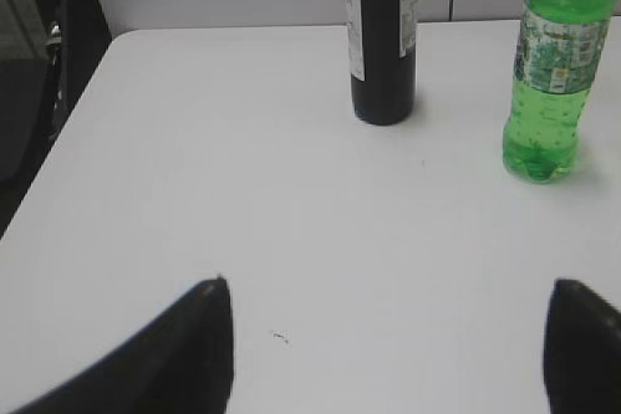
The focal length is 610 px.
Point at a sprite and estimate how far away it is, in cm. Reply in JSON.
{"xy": [553, 45], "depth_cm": 41.5}
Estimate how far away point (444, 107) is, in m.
0.564
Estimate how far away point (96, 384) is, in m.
0.080
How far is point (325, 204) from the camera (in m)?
0.468
